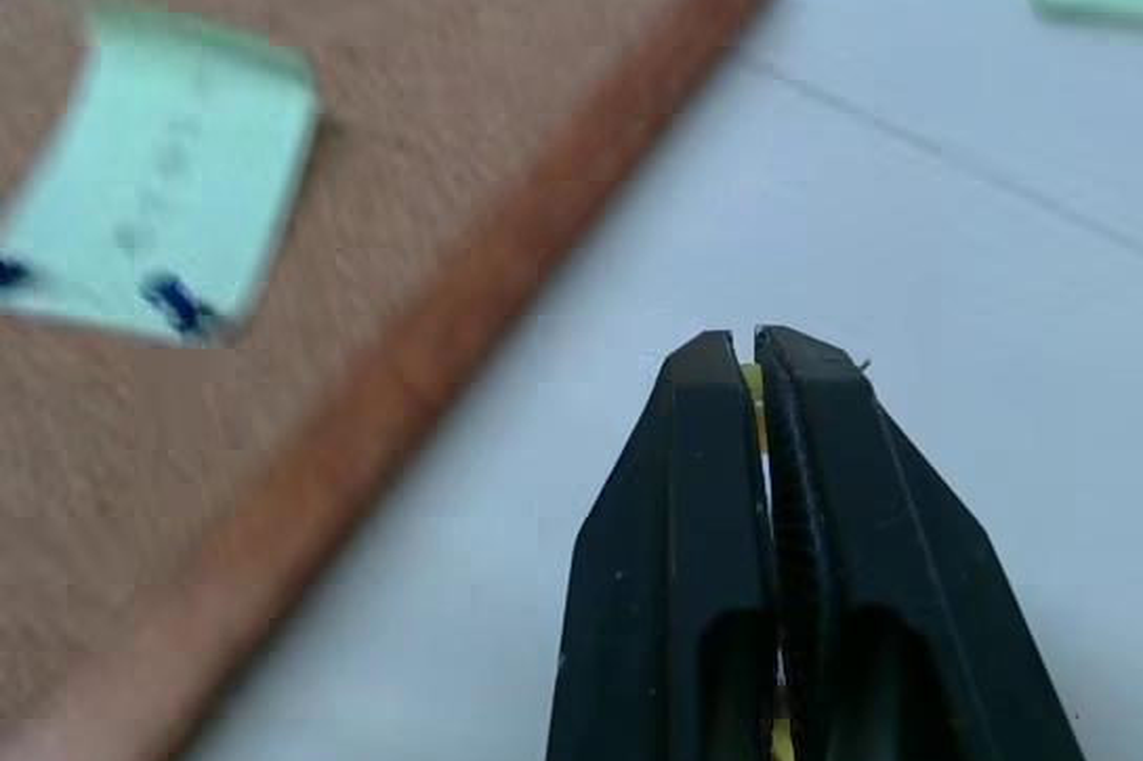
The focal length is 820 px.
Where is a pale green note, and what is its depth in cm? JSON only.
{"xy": [171, 167], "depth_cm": 19.3}
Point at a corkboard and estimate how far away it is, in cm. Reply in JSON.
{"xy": [507, 13], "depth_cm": 24.2}
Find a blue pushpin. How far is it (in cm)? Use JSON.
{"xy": [164, 293], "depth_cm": 17.6}
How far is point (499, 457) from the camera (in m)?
0.170
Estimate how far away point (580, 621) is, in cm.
6.1
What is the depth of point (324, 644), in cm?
14.6
